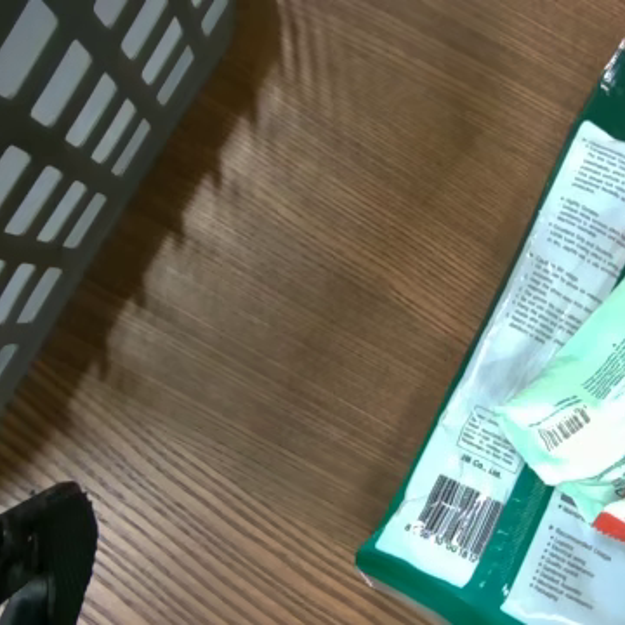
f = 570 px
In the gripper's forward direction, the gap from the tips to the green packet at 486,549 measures 0.122 metres.
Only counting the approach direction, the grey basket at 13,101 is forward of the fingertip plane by 0.108 metres.
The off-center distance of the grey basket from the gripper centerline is 0.114 metres left.
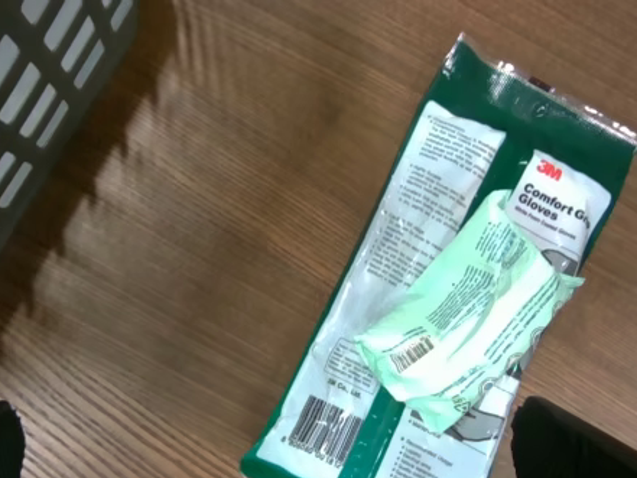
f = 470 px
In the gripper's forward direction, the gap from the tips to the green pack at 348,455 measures 0.123 metres.
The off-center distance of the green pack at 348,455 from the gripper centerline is 0.046 metres right.
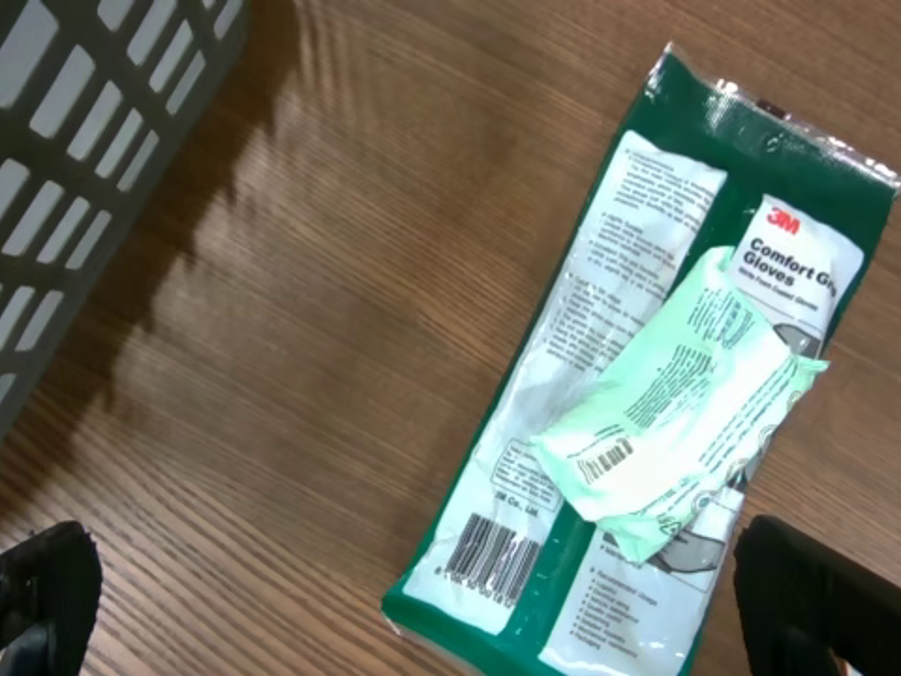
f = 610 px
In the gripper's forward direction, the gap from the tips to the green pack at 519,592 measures 0.123 metres.
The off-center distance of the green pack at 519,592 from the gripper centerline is 0.045 metres right.
